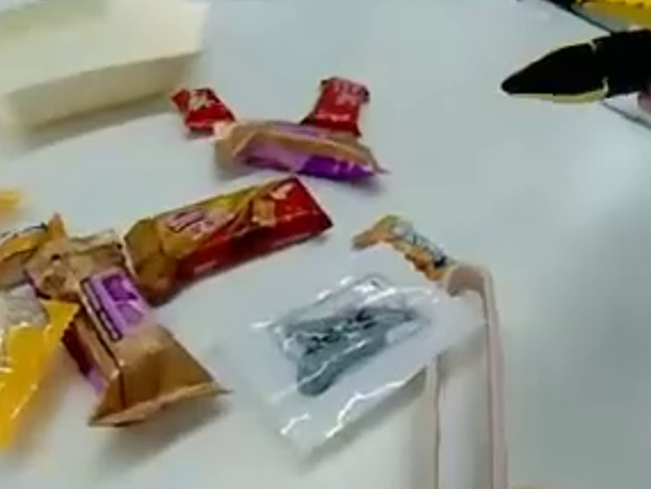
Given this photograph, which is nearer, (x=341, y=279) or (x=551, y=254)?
(x=341, y=279)

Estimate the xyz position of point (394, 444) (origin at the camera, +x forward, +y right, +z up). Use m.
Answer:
(0.136, 0.019, -0.060)

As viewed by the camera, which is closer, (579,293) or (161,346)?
(161,346)

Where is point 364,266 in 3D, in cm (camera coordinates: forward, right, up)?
(19.4, 1.5, -0.9)

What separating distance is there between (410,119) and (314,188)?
12.0 centimetres

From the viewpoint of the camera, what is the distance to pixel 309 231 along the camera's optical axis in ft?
0.658

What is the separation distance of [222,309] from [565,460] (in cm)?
12.9

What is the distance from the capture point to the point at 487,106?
1.239 feet

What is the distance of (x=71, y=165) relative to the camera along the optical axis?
21.2cm

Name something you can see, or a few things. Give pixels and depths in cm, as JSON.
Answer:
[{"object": "snacks", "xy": [124, 298], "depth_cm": 13.7}, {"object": "cream tray", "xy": [74, 51], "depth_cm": 30.5}]

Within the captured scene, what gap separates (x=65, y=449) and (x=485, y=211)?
22.1 cm

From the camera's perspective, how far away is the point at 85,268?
14.3 centimetres

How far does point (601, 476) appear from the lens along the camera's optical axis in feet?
0.437

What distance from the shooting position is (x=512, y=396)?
0.514 feet

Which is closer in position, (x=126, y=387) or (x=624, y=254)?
(x=126, y=387)

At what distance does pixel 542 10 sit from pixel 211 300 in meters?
1.407

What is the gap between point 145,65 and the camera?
9.60 inches

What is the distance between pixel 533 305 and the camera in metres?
0.197
